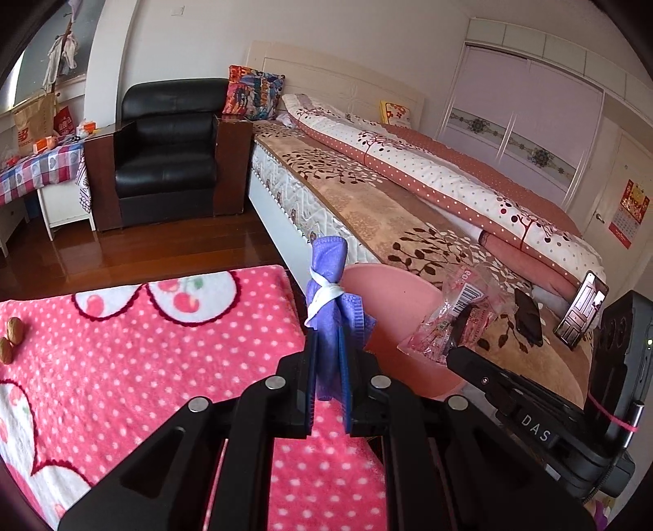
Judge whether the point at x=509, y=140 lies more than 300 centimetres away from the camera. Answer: Nope.
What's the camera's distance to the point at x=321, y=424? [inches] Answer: About 7.9 inches.
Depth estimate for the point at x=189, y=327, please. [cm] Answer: Roughly 24.7 centimetres.
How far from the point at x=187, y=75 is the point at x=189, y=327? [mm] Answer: I'd say 1821 millimetres.
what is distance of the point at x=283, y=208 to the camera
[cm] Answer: It's about 92.4 centimetres away.
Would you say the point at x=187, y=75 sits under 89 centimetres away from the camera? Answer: Nope.
